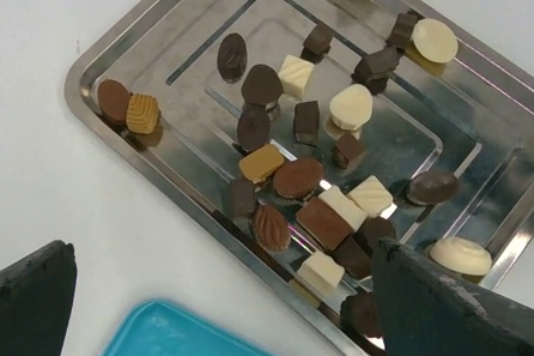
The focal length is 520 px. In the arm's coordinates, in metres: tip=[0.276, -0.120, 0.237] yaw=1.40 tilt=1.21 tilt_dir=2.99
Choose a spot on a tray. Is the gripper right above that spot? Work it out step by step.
Tray: at (475, 121)
Where the gripper would land: (241, 315)
Error right in the picture ≈ 0.184 m
Error up in the picture ≈ 0.142 m
Picture right, in the arm's axes = (cos(yaw), sin(yaw)) = (cos(1.40), sin(1.40)) = (0.170, 0.985)
Picture up, in the arm's axes = (-sin(yaw), cos(yaw)) = (-0.985, 0.170)
Move = error right × picture right + error up × picture up = 0.184 × (0.170, 0.985) + 0.142 × (-0.985, 0.170) = (-0.109, 0.205) m
New position = tip + move = (0.276, -0.120) + (-0.109, 0.205) = (0.167, 0.085) m
Distance to move = √((-0.109)² + 0.205²) = 0.232 m
Lined up (within 0.02 m)? 0.232 ≥ 0.02, so no
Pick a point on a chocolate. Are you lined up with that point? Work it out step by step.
Chocolate: at (232, 53)
Where the gripper would land: (241, 315)
Error right in the picture ≈ -0.003 m
Error up in the picture ≈ 0.200 m
Picture right, in the arm's axes = (cos(yaw), sin(yaw)) = (cos(1.40), sin(1.40)) = (0.170, 0.985)
Picture up, in the arm's axes = (-sin(yaw), cos(yaw)) = (-0.985, 0.170)
Move = error right × picture right + error up × picture up = -0.003 × (0.170, 0.985) + 0.200 × (-0.985, 0.170) = (-0.198, 0.031) m
New position = tip + move = (0.276, -0.120) + (-0.198, 0.031) = (0.078, -0.089) m
Distance to move = √((-0.198)² + 0.031²) = 0.200 m
Lined up (within 0.02 m)? 0.200 ≥ 0.02, so no
